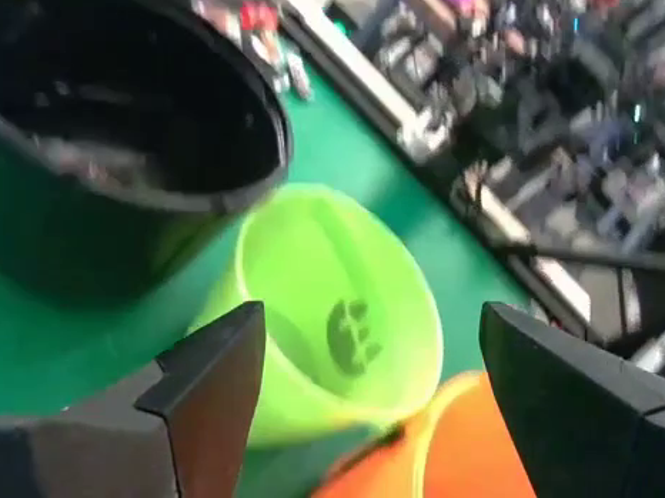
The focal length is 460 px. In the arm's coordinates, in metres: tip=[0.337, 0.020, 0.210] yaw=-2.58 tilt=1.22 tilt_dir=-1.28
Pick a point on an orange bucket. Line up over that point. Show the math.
Orange bucket: at (445, 457)
Where the gripper would land: below the picture
Error right in the picture ≈ 0.190 m
Error up in the picture ≈ 0.056 m
Picture right, in the arm's axes = (cos(yaw), sin(yaw)) = (cos(-2.58), sin(-2.58)) = (-0.846, -0.533)
Picture up, in the arm's axes = (-sin(yaw), cos(yaw)) = (0.533, -0.846)
Move = error right · picture right + error up · picture up = 0.190 · (-0.846, -0.533) + 0.056 · (0.533, -0.846) = (-0.131, -0.149) m
Goal = tip + move = (0.337, 0.020) + (-0.131, -0.149) = (0.206, -0.129) m
Distance to move = √((-0.131)² + (-0.149)²) = 0.198 m
Lined up already (within 0.02 m)? 0.198 ≥ 0.02, so no
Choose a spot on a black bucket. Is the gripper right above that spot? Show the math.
Black bucket: at (120, 143)
Where the gripper would land: below the picture
Error right in the picture ≈ -0.081 m
Error up in the picture ≈ 0.234 m
Picture right, in the arm's axes = (cos(yaw), sin(yaw)) = (cos(-2.58), sin(-2.58)) = (-0.846, -0.533)
Picture up, in the arm's axes = (-sin(yaw), cos(yaw)) = (0.533, -0.846)
Move = error right · picture right + error up · picture up = -0.081 · (-0.846, -0.533) + 0.234 · (0.533, -0.846) = (0.193, -0.155) m
Goal = tip + move = (0.337, 0.020) + (0.193, -0.155) = (0.530, -0.135) m
Distance to move = √(0.193² + (-0.155)²) = 0.248 m
Lined up (within 0.02 m)? 0.248 ≥ 0.02, so no
